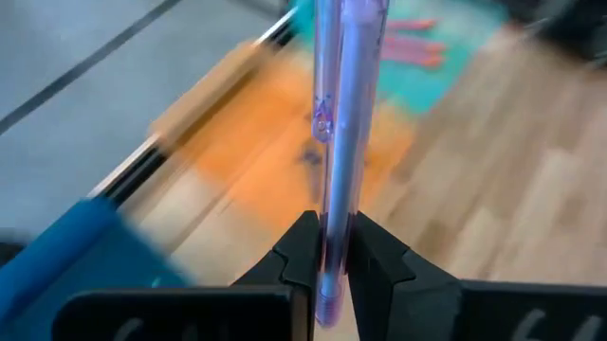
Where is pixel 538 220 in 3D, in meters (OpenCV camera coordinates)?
(0.291, 0.059, 0.380)

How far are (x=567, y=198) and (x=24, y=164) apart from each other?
1863mm

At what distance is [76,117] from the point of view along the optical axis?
145.9 cm

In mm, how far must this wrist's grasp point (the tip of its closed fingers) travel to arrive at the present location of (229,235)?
284

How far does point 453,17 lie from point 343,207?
572mm

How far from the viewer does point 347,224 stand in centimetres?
9.1

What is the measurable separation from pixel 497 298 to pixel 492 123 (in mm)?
480

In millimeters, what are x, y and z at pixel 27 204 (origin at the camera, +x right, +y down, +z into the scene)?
(-1166, 129, 1277)

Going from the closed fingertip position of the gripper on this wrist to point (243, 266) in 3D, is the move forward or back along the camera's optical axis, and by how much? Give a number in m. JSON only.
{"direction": "forward", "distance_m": 0.245}

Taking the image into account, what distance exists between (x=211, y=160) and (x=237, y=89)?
117 millimetres

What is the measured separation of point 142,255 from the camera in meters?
0.356

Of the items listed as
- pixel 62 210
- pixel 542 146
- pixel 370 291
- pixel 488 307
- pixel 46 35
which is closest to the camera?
pixel 488 307

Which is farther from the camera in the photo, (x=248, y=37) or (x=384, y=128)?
(x=248, y=37)

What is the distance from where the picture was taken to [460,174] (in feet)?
1.329

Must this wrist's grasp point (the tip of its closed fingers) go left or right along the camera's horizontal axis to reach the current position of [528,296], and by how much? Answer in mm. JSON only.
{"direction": "right", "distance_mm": 16}

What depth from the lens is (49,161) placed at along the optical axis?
53.56 inches

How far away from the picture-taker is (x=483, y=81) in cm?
47.0

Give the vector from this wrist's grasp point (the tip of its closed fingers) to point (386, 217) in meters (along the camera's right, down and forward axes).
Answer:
(0.090, 0.035, 0.271)

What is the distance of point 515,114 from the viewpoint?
44.6 cm

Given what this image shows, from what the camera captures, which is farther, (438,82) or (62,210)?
(62,210)

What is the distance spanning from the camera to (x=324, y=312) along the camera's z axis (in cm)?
10.4

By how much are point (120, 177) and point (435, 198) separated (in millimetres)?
397

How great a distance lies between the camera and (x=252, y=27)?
5.615 ft

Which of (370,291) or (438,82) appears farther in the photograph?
(438,82)

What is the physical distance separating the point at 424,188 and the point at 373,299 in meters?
0.349

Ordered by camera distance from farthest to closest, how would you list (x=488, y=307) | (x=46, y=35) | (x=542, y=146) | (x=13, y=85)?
(x=46, y=35), (x=13, y=85), (x=542, y=146), (x=488, y=307)

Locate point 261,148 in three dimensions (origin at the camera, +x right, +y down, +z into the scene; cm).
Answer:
(-6.0, -3.4, 41.8)
